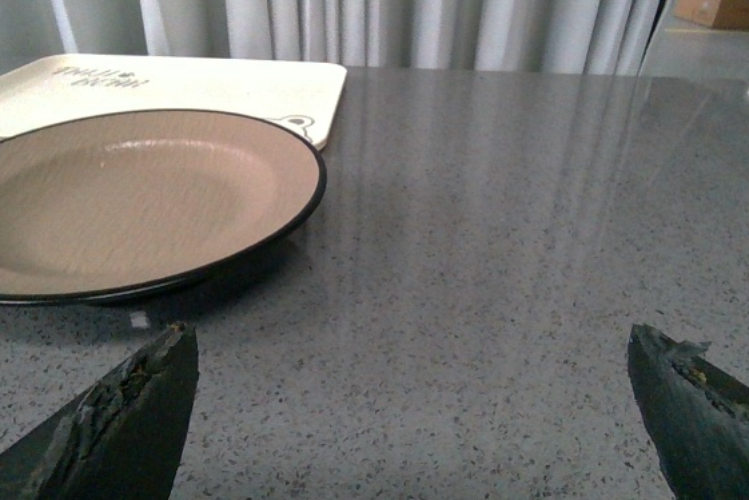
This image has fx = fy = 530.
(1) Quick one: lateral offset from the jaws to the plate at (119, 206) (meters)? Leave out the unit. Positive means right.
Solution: -0.158
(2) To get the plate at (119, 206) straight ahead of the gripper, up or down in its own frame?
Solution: down
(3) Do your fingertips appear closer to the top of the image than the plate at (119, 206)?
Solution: no
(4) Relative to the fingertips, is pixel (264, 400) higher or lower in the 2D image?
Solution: lower
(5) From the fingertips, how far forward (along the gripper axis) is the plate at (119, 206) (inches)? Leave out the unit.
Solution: 8.5
